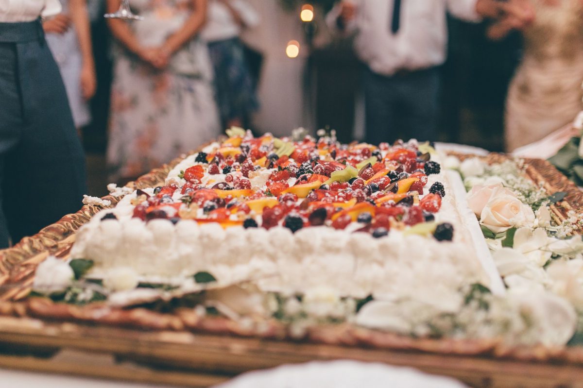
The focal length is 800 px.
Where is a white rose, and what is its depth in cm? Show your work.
Pixel: (505, 211)
Endpoints: (482, 210), (534, 214)
Size in the image = sqrt((534 - 482)^2 + (214 - 210)^2) = 52 px
True size: about 6.4 cm
Depth = focal length * true size / size in the image = 800 * 6.4 / 52 = 98.5 cm
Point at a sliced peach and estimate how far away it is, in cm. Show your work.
Pixel: (356, 210)
Endpoints: (332, 216), (375, 206)
Size in the image = sqrt((375 - 332)^2 + (216 - 206)^2) = 44 px
True size: about 5.1 cm
Depth = focal length * true size / size in the image = 800 * 5.1 / 44 = 92.7 cm
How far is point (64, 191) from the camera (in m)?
1.156
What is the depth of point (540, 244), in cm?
92.6
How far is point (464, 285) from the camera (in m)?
0.819
